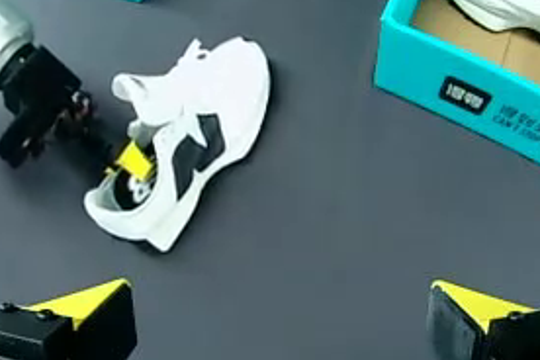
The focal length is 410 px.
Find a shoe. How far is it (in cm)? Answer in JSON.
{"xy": [198, 122], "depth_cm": 46.2}
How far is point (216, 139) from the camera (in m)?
0.48
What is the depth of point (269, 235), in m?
0.48
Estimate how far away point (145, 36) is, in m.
0.60
